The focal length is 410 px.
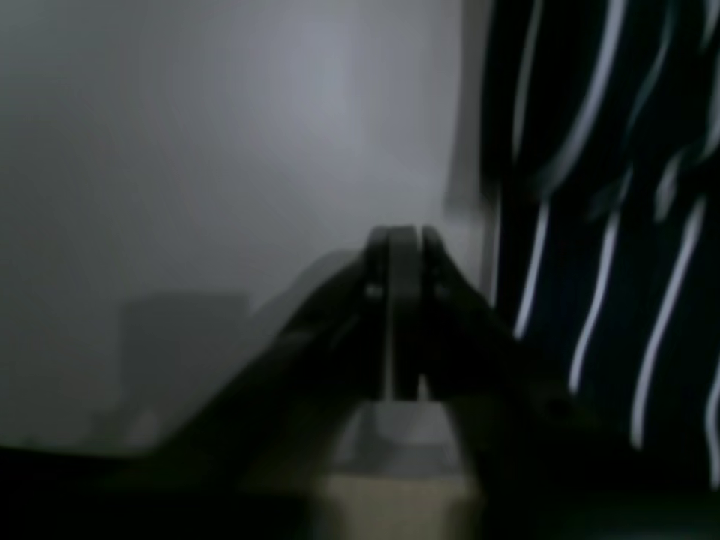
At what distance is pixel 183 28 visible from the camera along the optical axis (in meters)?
0.14

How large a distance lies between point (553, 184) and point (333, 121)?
0.08 m

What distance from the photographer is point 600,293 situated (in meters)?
0.13

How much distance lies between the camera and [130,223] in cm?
15.6

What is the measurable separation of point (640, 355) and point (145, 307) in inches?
7.02

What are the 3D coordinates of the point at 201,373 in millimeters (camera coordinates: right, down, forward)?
(-60, 40, 162)

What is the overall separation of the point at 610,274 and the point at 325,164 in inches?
4.05

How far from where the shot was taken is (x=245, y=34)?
13.9 centimetres

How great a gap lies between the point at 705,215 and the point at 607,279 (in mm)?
42

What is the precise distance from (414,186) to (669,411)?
0.392ft

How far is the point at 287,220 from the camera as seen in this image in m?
0.15

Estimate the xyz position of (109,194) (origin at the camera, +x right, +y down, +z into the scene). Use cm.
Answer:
(-8.9, -2.7, 15.5)

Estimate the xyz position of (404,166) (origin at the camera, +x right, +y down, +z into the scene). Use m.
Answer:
(0.016, -0.035, 0.138)

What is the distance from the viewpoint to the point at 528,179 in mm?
129

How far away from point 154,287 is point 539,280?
138mm

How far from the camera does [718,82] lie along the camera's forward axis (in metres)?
0.12

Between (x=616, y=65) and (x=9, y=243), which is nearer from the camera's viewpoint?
(x=616, y=65)

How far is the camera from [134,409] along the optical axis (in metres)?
0.17

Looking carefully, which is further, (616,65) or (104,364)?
(104,364)

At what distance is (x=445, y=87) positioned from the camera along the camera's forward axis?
0.432 ft
